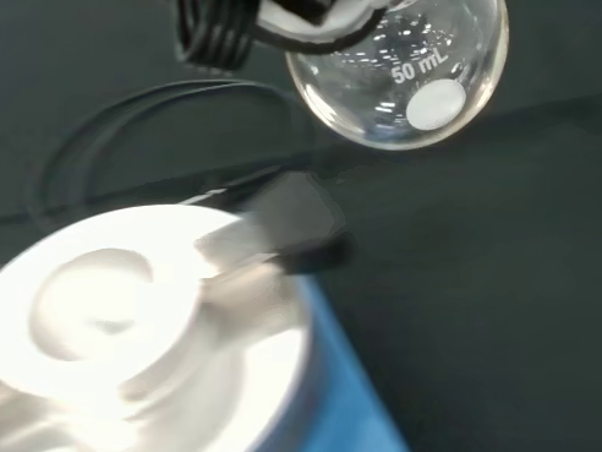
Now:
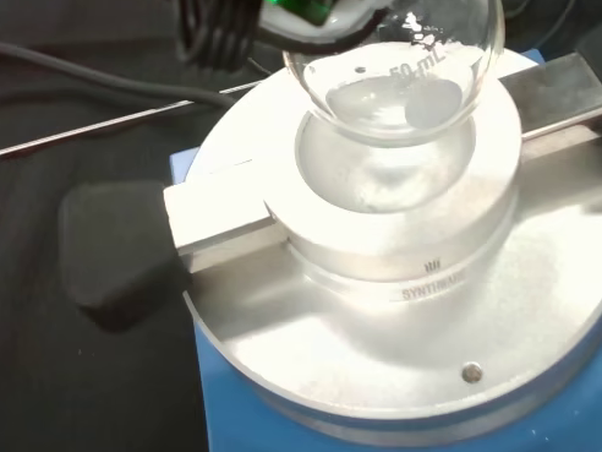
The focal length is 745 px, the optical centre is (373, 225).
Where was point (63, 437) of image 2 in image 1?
out of view
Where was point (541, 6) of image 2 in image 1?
[298, 162]
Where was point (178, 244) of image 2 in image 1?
out of view
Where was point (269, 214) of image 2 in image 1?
out of view
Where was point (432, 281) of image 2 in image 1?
[141, 408]
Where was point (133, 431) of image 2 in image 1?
out of view
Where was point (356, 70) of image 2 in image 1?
moved
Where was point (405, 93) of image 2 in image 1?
moved
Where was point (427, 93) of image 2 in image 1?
moved
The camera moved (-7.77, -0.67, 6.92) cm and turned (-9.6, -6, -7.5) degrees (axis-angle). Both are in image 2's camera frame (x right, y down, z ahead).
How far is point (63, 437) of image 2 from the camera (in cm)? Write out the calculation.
In image 1: out of view, so can't triangulate
Depth ~ 29.6 cm
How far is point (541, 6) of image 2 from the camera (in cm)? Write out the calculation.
In image 1: (298, 162)
Lens distortion: small
Without the rotation = (298, 162) rotated by (9.6, 6, 7.5) degrees = (393, 30)
Disparity in x = 393 - 541 = -148 px
Pixels from centre = 393 - 373 = 20 px
Depth = (focal length * move right - pixels from centre * move ahead) / disparity = (745 * (-7.77) - 20 * 6.92) / (-148) = (-5788.65 - 138.4) / (-148) = -5927.05 / (-148) = 40.0 cm
